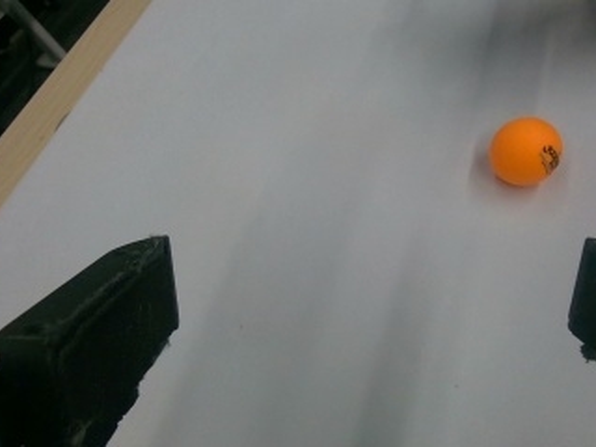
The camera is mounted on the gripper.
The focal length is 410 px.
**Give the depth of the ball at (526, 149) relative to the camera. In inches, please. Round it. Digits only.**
8

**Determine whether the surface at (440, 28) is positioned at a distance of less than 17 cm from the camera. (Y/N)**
N

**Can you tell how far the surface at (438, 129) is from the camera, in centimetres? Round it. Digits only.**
28

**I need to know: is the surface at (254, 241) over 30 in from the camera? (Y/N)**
N

